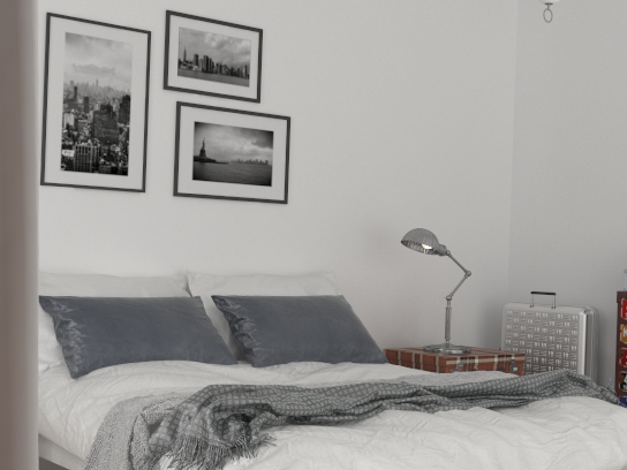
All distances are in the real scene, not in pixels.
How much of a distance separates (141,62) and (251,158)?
805 millimetres

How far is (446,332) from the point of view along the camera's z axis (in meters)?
5.80

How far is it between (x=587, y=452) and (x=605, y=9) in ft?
11.7

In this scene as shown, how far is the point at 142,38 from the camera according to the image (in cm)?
514

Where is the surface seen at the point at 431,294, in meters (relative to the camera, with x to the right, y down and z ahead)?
(0.74, 0.37, 6.40)

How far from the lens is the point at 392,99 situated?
6186 mm

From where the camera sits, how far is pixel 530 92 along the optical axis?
676cm

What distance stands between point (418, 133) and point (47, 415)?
10.4ft

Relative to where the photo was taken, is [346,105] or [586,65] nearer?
[346,105]

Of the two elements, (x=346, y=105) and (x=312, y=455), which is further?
(x=346, y=105)

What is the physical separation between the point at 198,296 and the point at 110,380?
917 mm

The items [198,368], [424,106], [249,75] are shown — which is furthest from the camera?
[424,106]

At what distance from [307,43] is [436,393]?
102 inches

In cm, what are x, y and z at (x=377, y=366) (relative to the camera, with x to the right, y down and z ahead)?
(30, 61, 474)

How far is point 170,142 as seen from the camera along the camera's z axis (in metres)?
5.24

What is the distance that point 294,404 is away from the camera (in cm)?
336

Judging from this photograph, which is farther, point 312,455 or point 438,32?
point 438,32

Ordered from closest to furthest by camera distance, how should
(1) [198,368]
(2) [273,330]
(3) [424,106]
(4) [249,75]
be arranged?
(1) [198,368] < (2) [273,330] < (4) [249,75] < (3) [424,106]

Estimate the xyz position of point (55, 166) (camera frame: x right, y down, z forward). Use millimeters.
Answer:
(-1215, -323, 4860)

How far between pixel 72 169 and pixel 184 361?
1.13 metres

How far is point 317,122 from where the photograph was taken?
5832 mm

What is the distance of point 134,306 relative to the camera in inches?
179

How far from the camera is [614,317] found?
6.16 metres
